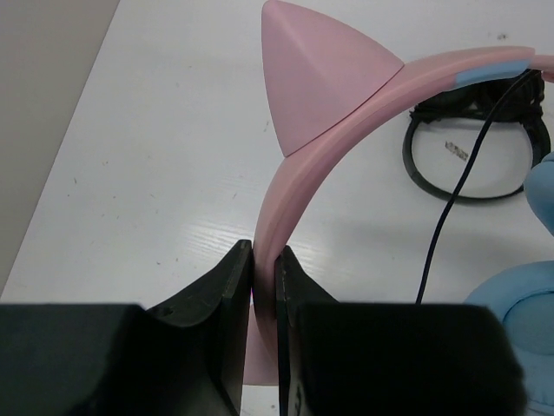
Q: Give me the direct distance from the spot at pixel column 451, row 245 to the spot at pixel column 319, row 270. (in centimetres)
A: 15.2
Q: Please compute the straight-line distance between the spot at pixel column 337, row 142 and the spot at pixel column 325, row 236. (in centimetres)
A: 31.0
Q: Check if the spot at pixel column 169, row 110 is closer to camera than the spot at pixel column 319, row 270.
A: No.
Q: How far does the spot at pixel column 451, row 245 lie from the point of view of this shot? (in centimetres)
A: 38.3
